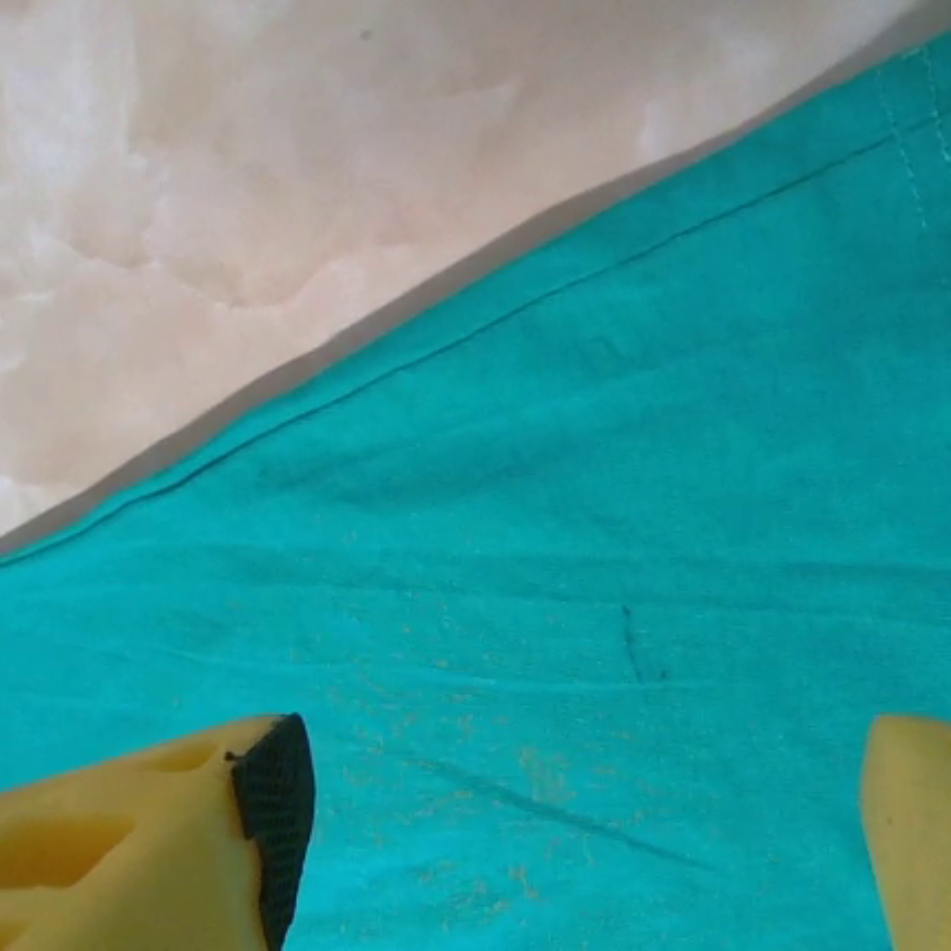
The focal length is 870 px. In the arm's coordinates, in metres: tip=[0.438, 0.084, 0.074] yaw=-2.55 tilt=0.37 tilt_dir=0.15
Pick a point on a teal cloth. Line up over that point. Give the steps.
Teal cloth: at (792, 454)
Going straight down, the gripper lands at: (702, 537)
Offset right in the picture ≈ 0.014 m
Offset up in the picture ≈ 0.017 m
Picture right, in the arm's axes = (cos(yaw), sin(yaw)) = (cos(-2.55), sin(-2.55)) = (-0.830, -0.558)
Picture up, in the arm's axes = (-sin(yaw), cos(yaw)) = (0.558, -0.830)
Move = offset right * picture right + offset up * picture up = 0.014 * (-0.830, -0.558) + 0.017 * (0.558, -0.830) = (-0.002, -0.022) m
New position = tip + move = (0.438, 0.084) + (-0.002, -0.022) = (0.436, 0.062) m
Length of the move = sqrt((-0.002)^2 + (-0.022)^2) = 0.022 m
Lined up to begin with (within 0.02 m)? 0.022 >= 0.02, so no
